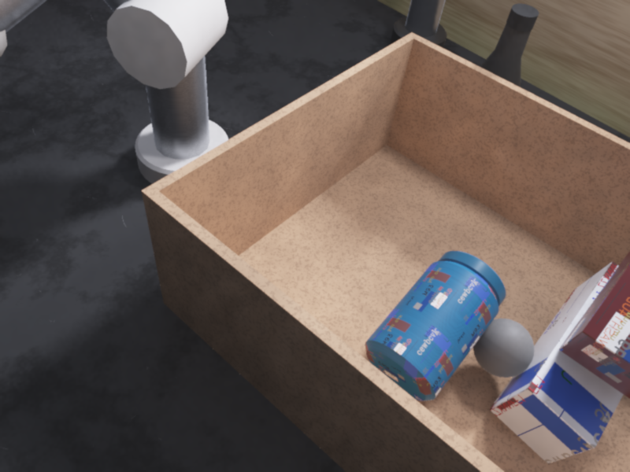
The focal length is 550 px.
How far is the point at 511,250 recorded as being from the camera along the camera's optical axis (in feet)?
2.252

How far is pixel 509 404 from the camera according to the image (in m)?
0.506

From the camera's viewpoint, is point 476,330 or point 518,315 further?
point 518,315

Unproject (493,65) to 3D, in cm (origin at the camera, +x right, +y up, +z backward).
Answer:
(21.0, 20.1, -65.2)

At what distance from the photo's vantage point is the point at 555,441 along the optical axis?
491mm

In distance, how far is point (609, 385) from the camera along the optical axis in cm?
49.9

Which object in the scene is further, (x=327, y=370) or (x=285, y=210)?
(x=285, y=210)

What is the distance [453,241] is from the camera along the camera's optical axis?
0.687 m

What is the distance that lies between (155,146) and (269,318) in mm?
363

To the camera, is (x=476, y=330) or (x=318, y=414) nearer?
(x=318, y=414)

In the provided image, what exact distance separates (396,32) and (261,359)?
67.5cm

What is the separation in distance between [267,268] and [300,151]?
5.42 inches

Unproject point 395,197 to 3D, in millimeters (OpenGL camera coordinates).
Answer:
(106, 51, -728)

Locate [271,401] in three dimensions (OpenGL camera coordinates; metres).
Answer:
(-0.042, -0.159, -0.530)

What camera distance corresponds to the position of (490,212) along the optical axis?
0.727m

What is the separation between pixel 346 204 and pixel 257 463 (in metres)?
0.339

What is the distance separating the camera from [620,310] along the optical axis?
0.423m

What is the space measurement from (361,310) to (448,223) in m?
0.184

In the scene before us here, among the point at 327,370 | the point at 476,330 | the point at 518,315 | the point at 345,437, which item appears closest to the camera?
the point at 327,370

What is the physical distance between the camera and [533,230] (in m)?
0.702

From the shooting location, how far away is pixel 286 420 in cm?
52.2

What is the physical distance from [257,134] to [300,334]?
214 mm

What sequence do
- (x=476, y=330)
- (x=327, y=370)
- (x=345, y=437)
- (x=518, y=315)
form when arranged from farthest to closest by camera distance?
(x=518, y=315)
(x=476, y=330)
(x=345, y=437)
(x=327, y=370)
